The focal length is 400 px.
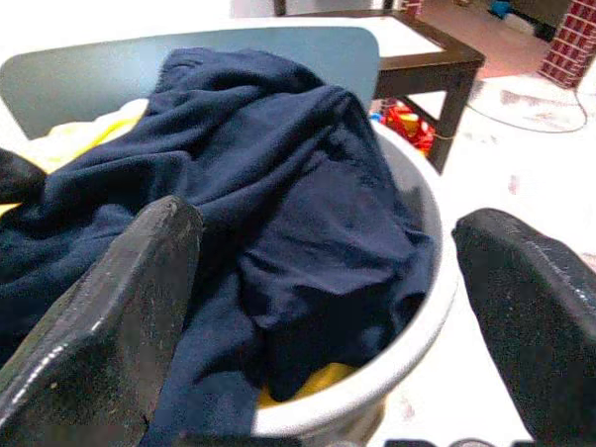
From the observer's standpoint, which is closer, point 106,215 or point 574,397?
point 574,397

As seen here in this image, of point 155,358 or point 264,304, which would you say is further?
point 264,304

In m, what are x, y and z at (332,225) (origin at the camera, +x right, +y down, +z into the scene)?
(0.019, 0.001, 0.223)

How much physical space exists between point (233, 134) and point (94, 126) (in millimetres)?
152

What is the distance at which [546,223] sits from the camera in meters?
1.086

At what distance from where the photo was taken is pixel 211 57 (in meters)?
0.256

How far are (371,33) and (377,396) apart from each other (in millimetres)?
378

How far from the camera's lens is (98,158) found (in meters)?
0.189

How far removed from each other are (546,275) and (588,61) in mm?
2003

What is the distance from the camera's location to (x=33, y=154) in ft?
0.932

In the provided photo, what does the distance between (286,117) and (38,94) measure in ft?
0.912

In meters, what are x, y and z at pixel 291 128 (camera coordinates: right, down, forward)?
(-0.004, -0.053, 0.221)

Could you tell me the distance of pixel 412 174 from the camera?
12.34 inches

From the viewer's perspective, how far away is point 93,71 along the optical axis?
369 millimetres

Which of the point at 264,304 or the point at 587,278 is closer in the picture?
the point at 587,278

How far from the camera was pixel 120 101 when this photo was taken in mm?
390

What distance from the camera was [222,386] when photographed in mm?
179
